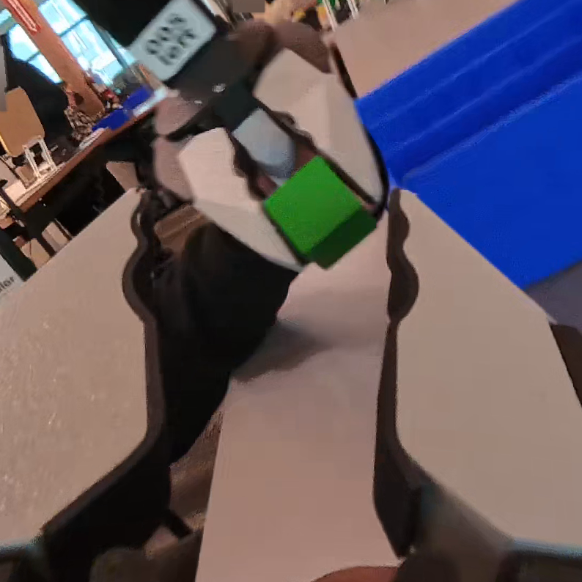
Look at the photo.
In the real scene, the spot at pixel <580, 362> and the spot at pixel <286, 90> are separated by 179 millimeters, point to point.
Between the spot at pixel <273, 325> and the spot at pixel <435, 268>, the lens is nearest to the spot at pixel <435, 268>.
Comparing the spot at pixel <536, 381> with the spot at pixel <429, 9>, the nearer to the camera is the spot at pixel <536, 381>.
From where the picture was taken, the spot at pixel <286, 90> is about 234 millimeters away.
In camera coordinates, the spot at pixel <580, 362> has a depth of 87 millimeters.
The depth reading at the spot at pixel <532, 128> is 295 millimeters.
